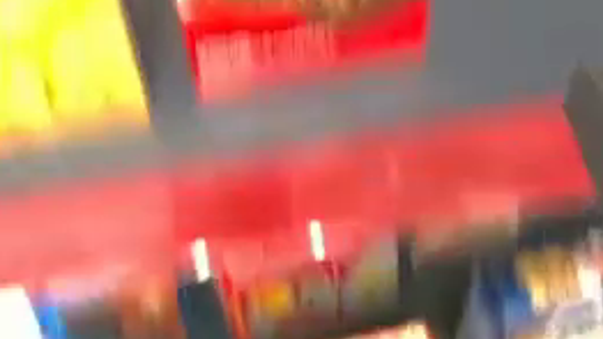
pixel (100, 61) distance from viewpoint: 26.9 centimetres
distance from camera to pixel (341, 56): 30.6 centimetres
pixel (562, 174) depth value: 31.8 centimetres
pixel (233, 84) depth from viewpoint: 30.2 centimetres
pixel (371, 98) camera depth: 30.2 centimetres
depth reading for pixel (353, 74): 30.7 centimetres
